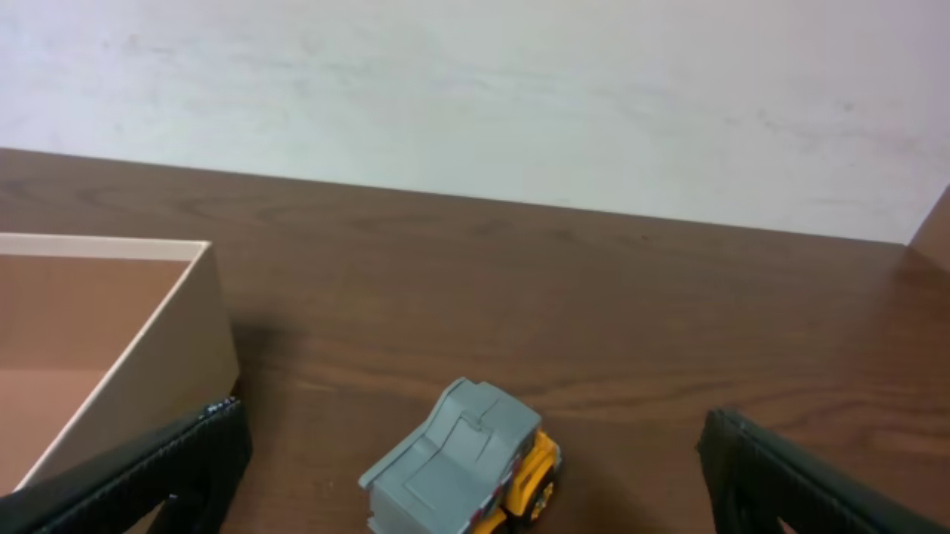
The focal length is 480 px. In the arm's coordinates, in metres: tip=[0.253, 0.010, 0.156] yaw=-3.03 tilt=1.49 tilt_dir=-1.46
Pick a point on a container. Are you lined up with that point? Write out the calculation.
Container: at (164, 341)
Spot straight below the gripper: below the image
Error right in the image ≈ -0.142 m
Error up in the image ≈ 0.113 m
Image right, in the arm's axes = (cos(yaw), sin(yaw)) = (cos(-3.03), sin(-3.03)) = (-0.994, -0.111)
Image up, in the arm's axes = (-sin(yaw), cos(yaw)) = (0.111, -0.994)
Move = error right · image right + error up · image up = -0.142 · (-0.994, -0.111) + 0.113 · (0.111, -0.994) = (0.154, -0.097) m
New position = tip + move = (0.253, 0.010) + (0.154, -0.097) = (0.407, -0.087) m
Distance to move = √(0.154² + (-0.097)²) = 0.182 m
Lined up (within 0.02 m)? 0.182 ≥ 0.02, so no
